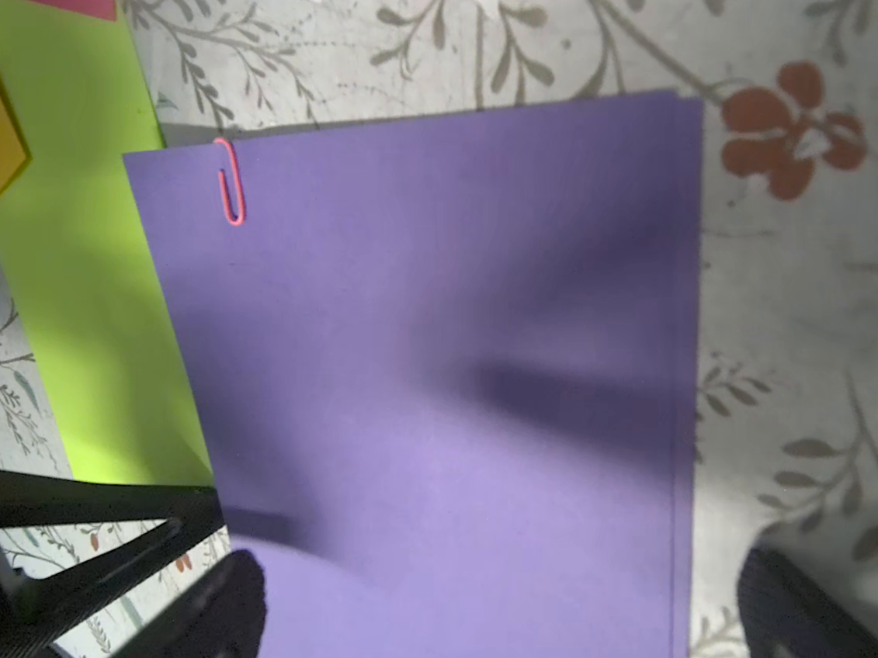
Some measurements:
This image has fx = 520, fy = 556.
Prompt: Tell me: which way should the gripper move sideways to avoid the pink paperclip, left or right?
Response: right

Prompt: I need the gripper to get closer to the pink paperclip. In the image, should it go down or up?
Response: up

